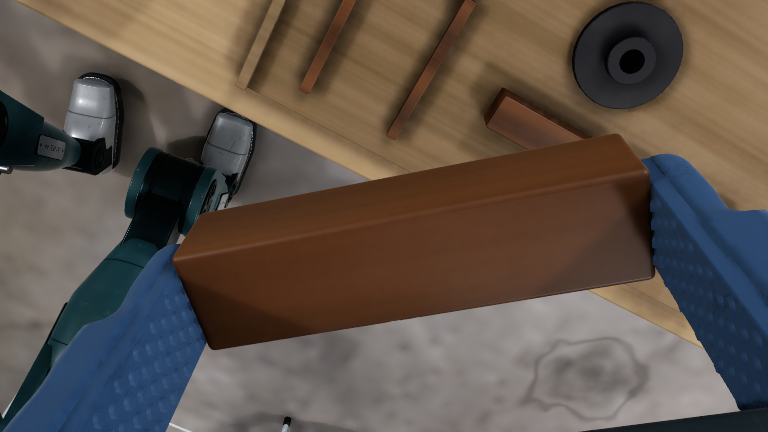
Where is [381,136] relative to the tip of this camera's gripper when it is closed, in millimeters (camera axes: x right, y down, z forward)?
(-8, -64, 333)

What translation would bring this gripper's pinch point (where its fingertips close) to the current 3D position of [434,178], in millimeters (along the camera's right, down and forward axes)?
(5, -14, -7)

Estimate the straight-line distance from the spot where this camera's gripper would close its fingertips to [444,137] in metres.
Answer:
0.34

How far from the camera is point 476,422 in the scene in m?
1.70

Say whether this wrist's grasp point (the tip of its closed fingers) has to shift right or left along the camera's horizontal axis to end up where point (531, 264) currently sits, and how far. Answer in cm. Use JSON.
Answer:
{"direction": "right", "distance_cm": 2.4}

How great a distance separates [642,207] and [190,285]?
0.313ft

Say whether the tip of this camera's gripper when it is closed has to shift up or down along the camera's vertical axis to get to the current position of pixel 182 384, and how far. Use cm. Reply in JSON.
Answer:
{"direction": "down", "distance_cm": 3.0}

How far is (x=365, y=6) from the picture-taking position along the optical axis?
0.44 metres

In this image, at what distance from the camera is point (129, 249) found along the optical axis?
814 millimetres

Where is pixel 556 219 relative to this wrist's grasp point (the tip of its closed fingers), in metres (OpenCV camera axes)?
(0.028, -0.005, -0.020)

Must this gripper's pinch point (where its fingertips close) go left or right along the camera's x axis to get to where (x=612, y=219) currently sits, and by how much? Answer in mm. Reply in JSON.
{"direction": "right", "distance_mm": 39}

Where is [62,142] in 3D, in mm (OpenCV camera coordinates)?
(-516, -118, 1057)

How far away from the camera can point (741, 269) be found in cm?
9.9

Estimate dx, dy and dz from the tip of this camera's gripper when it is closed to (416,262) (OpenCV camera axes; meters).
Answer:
(0.000, 0.004, -0.014)

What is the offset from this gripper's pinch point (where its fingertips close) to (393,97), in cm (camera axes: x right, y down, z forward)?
(0.0, -9.0, 31.9)

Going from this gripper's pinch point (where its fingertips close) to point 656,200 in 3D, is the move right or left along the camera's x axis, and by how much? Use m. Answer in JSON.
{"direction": "right", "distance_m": 0.045}

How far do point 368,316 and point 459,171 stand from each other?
0.124ft

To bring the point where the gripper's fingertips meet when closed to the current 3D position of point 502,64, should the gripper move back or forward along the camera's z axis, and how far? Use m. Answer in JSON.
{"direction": "forward", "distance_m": 0.305}

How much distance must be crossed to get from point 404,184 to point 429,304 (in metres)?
0.03

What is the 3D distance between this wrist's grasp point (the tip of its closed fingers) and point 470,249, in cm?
2.0
